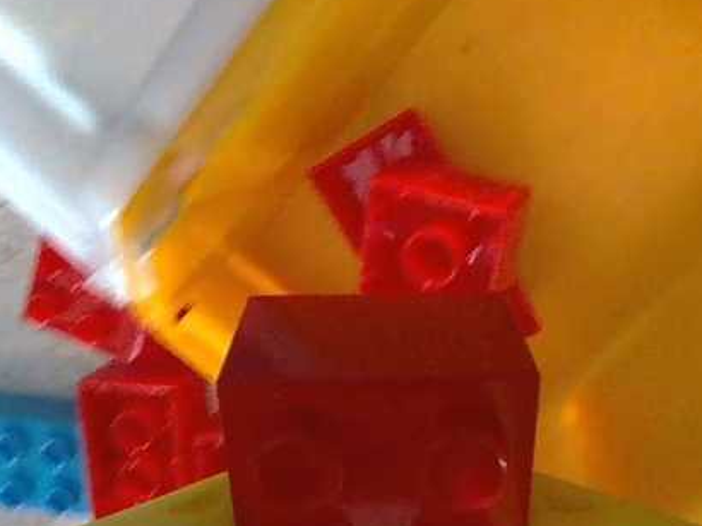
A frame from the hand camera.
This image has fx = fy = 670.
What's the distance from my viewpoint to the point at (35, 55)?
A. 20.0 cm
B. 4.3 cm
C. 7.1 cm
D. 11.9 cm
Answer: A.
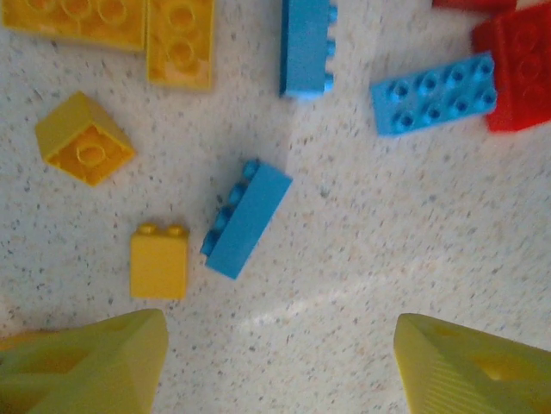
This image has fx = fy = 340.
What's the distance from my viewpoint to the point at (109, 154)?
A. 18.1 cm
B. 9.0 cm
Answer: A.
